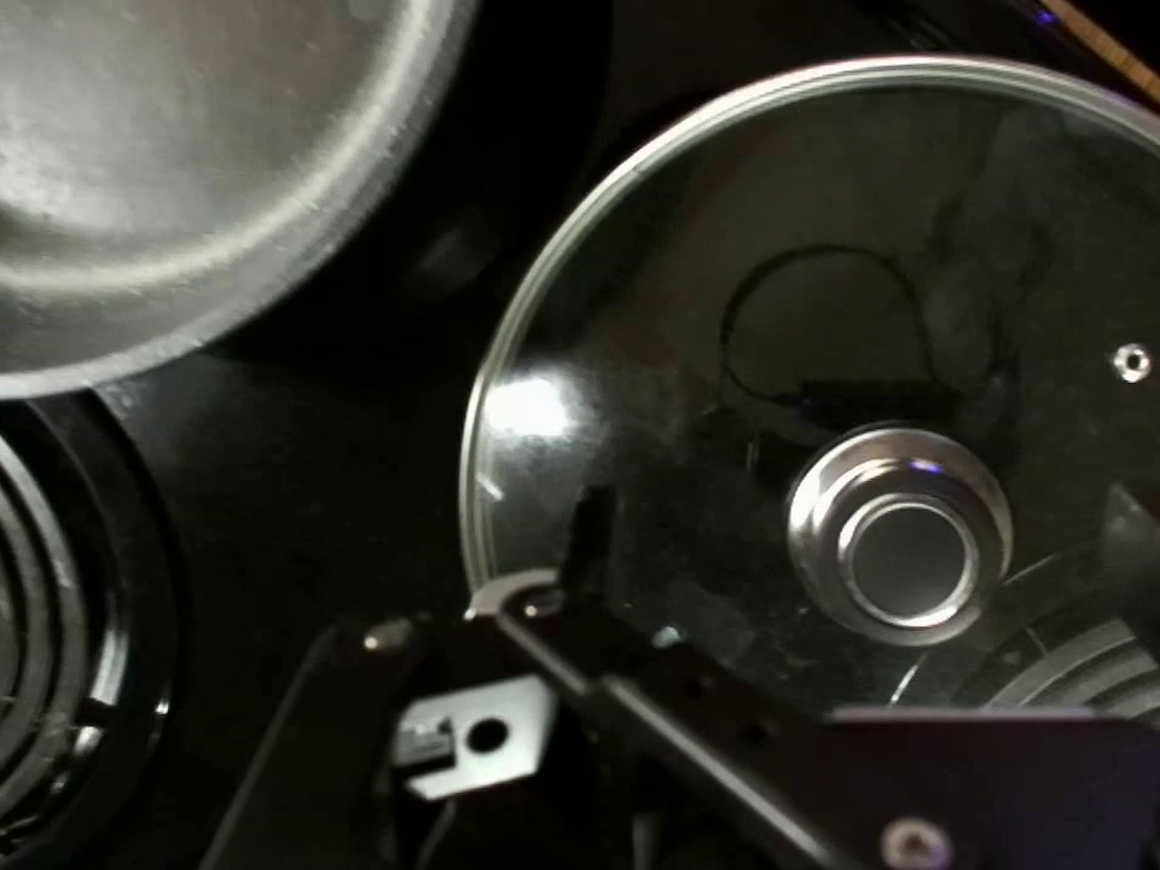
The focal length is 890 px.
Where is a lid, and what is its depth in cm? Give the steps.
Pixel: (924, 303)
Edge pixels: (819, 66), (959, 670)
Size in the image = sqrt((959 - 819)**2 + (670 - 66)**2) = 620 px
True size ~ 19.3 cm
Depth = focal length * true size / size in the image = 890 * 19.3 / 620 = 27.7 cm
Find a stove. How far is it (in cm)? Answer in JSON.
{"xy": [221, 493], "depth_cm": 29.8}
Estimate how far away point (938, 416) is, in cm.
27.6
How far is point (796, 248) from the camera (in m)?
0.27
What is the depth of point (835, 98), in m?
0.26
